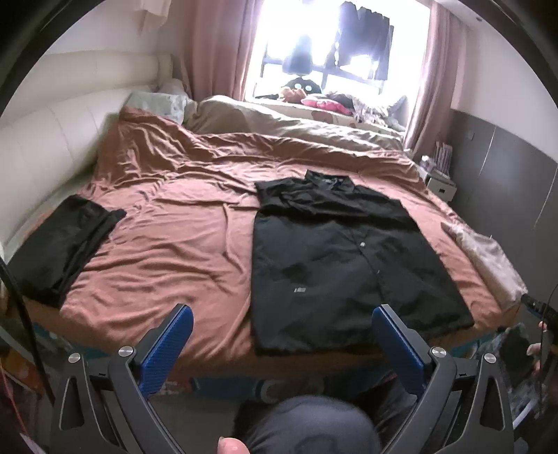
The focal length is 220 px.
[request] Which one is closer to the lens, point (155, 223) or point (261, 120), in this image?
[reply] point (155, 223)
[request] distance from camera to point (133, 256)? In m, please.
[reply] 0.36
[request] For this image, is point (201, 267) less than 0.6 m away from the camera? True or false?
[reply] True.
